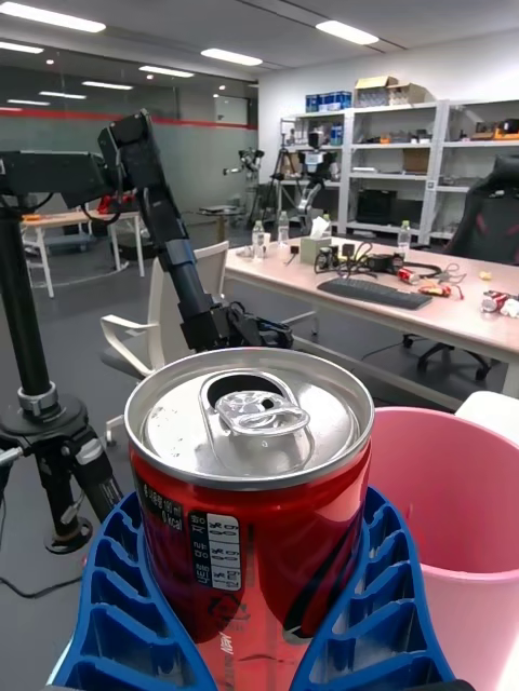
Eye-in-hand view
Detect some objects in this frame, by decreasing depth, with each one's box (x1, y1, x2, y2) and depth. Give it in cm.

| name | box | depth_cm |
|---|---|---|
| cardboard box | [280, 152, 301, 177] | 664.9 |
| cardboard box | [403, 149, 429, 175] | 638.2 |
| cardboard box | [355, 76, 398, 108] | 637.2 |
| metal shelving unit | [282, 99, 519, 243] | 618.6 |
| cardboard box | [387, 82, 427, 106] | 610.2 |
| clear plastic bottle | [277, 211, 290, 248] | 271.8 |
| black office chair | [417, 157, 519, 381] | 268.0 |
| clear plastic bottle | [252, 220, 265, 260] | 232.2 |
| clear plastic bottle | [321, 213, 332, 239] | 226.5 |
| clear plastic bottle | [398, 220, 412, 259] | 221.0 |
| tissue box | [300, 238, 332, 266] | 218.0 |
| beige office chair | [101, 242, 228, 444] | 187.6 |
| black keyboard | [318, 277, 432, 310] | 170.7 |
| black tripod | [0, 197, 122, 554] | 52.0 |
| pink trash bin | [370, 408, 519, 691] | 35.3 |

